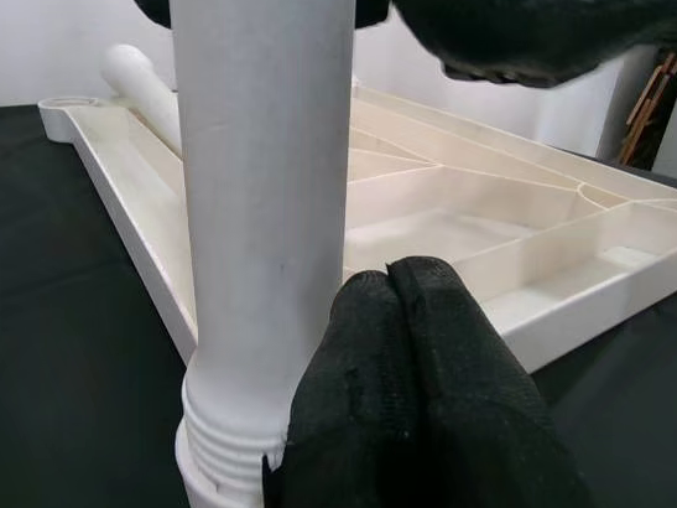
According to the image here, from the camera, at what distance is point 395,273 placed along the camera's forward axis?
0.098 meters

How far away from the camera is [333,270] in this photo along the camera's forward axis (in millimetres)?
111

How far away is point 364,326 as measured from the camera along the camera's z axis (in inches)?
2.87

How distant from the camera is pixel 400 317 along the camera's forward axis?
0.245ft

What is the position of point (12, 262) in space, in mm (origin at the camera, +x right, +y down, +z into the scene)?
(-173, 4, 272)

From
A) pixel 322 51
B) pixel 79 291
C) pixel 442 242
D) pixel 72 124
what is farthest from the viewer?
pixel 72 124

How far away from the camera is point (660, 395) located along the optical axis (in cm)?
21.6

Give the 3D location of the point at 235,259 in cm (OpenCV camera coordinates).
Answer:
(-2.1, 0.1, 10.4)

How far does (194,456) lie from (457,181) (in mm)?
281

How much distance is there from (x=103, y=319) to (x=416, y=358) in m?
0.211

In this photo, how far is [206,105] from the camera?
92 mm

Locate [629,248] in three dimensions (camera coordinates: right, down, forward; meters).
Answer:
(0.193, -0.004, 0.322)

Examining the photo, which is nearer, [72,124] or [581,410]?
[581,410]

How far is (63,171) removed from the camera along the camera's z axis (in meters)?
0.379

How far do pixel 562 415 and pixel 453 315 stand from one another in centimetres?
16.4

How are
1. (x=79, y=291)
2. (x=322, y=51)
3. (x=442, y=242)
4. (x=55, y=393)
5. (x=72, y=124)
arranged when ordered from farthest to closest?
1. (x=72, y=124)
2. (x=442, y=242)
3. (x=79, y=291)
4. (x=55, y=393)
5. (x=322, y=51)

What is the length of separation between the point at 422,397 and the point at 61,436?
17.2 cm

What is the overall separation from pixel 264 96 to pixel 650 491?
0.191m

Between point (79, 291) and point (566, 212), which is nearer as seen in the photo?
point (79, 291)

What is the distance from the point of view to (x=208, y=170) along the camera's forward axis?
9.9 cm

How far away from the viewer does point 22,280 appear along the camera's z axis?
260mm

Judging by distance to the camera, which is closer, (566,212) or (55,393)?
(55,393)

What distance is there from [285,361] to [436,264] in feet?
0.133
